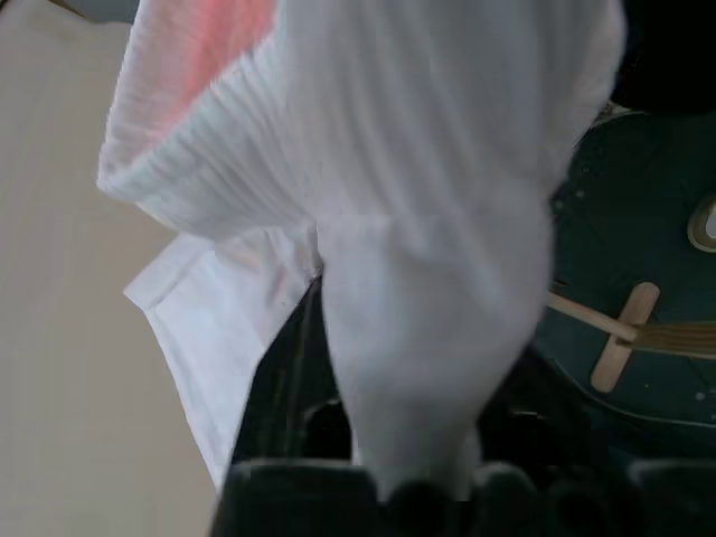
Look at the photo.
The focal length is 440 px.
In this image, the depth of the point at (443, 405) is roughly 67 millimetres.
The camera's distance to the point at (408, 398) comes out to 66 millimetres.
The camera's distance to the point at (512, 71) comes out to 74 millimetres.
From where the picture was taken, the point at (431, 379) is about 67 millimetres away.
The point at (262, 386) lies at roughly 67 millimetres from the camera.
The distance between the lens and the point at (371, 26) is 72 millimetres.
Measured in 3D, the distance from the point at (431, 379) to the point at (408, 398) is 4 millimetres.
